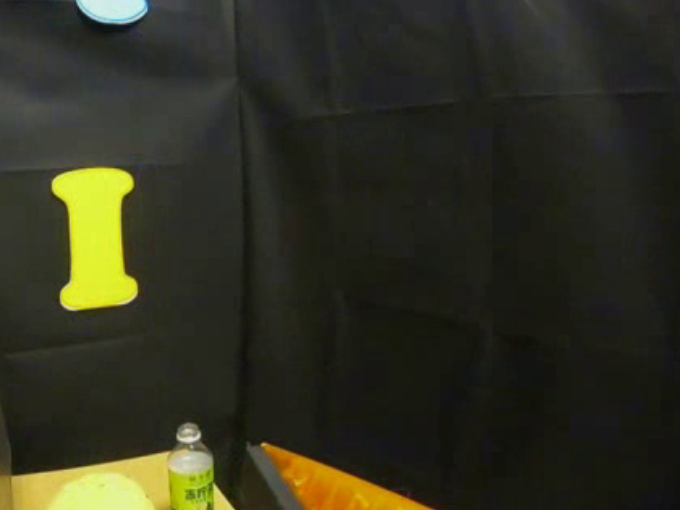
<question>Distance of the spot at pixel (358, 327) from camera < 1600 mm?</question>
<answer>yes</answer>
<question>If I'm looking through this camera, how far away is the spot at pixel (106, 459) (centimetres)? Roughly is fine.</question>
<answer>106 cm</answer>
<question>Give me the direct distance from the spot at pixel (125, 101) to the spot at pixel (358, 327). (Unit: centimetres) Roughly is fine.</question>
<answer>71 cm</answer>
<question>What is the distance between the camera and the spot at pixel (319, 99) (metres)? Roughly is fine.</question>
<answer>1.00 m</answer>
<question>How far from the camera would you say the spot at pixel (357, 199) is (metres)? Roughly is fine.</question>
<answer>0.97 m</answer>
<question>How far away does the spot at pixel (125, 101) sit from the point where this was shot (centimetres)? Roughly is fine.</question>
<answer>99 cm</answer>
